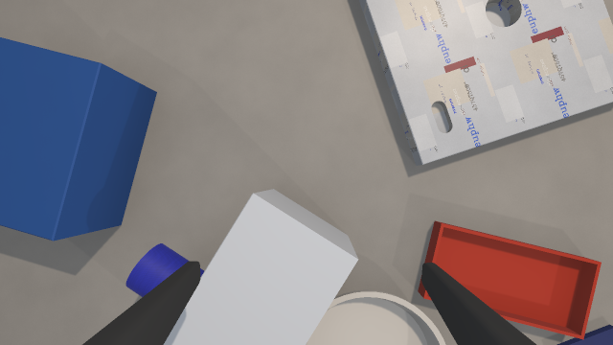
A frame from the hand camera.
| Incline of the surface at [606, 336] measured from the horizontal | 1° |
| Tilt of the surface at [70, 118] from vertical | 90° |
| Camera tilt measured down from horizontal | 87° |
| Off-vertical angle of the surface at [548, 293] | 90° |
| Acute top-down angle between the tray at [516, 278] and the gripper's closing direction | 13° |
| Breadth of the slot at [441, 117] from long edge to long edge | 0.010 m |
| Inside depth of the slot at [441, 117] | 0.006 m |
